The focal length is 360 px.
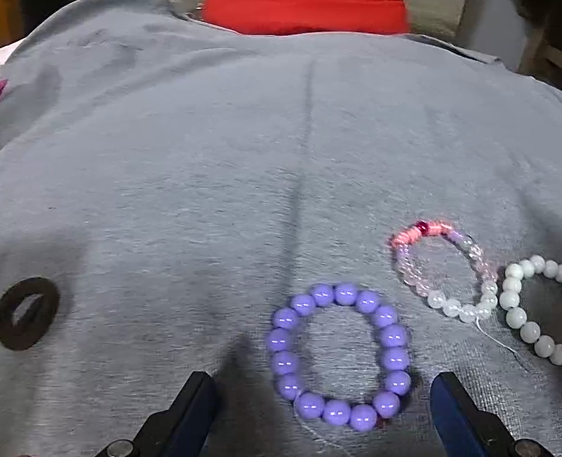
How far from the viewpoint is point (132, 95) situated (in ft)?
1.052

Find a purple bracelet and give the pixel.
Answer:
(339, 358)

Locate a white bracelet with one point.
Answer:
(552,308)

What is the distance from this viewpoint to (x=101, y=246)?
174mm

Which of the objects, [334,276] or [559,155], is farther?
[559,155]

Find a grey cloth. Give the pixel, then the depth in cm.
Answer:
(180, 186), 20.1 cm

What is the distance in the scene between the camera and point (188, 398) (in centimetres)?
9.1

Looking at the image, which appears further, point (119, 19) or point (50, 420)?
point (119, 19)

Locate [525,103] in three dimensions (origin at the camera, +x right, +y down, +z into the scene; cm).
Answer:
(27.2, -15.7, 32.8)

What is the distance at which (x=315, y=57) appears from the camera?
14.91 inches

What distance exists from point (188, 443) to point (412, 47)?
54.4cm

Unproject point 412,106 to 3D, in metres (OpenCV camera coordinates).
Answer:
(0.108, -0.107, 0.281)

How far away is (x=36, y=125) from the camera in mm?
306

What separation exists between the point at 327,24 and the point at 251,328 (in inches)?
23.50

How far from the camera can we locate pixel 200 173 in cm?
20.9

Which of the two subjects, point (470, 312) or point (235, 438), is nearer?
point (235, 438)

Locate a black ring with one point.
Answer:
(25,312)

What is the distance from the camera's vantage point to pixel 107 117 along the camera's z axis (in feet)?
0.951

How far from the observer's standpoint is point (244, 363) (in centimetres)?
12.5

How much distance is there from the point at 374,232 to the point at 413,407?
3.35 inches

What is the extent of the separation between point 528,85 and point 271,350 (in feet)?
1.593
